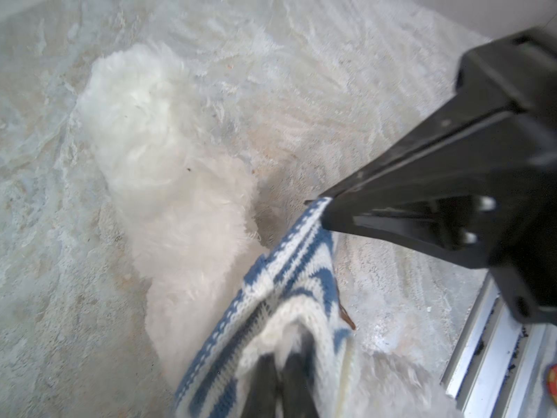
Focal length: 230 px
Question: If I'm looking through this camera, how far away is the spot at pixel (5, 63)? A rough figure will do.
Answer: Roughly 33 cm.

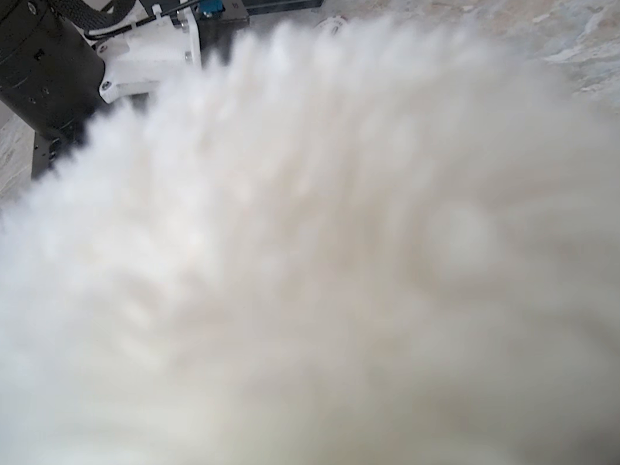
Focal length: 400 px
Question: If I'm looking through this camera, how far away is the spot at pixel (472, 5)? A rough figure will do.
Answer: Roughly 35 cm.

